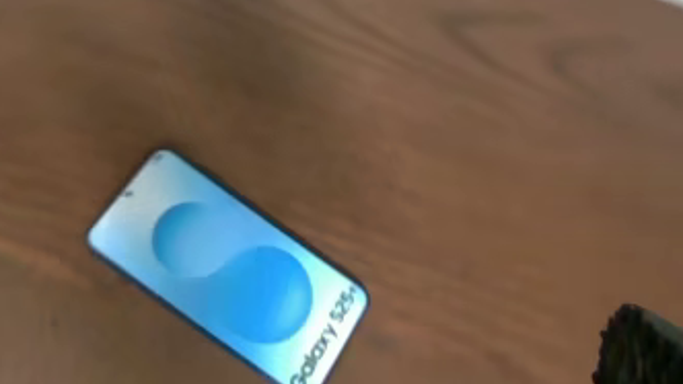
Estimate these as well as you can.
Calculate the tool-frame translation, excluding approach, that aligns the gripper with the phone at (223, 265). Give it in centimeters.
The in-plane displacement from the gripper axis to the phone at (223, 265) amounts to 4.1 cm to the left and 18.0 cm down.

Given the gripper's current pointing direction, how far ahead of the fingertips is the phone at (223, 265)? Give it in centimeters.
It's 23.5 cm.

